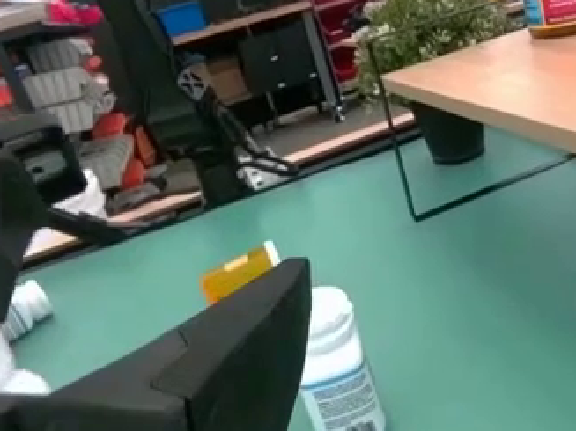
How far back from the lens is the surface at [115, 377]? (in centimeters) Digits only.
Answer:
6.7
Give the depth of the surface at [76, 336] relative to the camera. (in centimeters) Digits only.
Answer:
55.2
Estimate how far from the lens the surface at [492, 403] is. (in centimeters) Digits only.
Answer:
31.5
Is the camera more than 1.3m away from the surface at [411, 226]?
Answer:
No
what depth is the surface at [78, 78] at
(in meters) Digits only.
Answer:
2.675
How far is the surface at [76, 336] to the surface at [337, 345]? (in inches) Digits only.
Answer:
13.2
